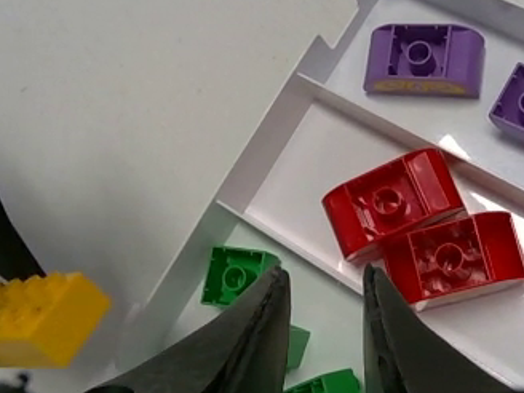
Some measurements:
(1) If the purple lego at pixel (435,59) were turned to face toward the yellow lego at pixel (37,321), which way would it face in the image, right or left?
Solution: left
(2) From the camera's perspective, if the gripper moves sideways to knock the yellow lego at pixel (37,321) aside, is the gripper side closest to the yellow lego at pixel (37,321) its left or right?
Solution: left
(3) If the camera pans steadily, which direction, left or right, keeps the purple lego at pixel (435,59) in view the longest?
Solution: right
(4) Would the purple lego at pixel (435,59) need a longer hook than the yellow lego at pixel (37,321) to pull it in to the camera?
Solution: yes
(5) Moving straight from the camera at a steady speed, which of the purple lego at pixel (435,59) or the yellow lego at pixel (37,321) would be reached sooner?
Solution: the yellow lego
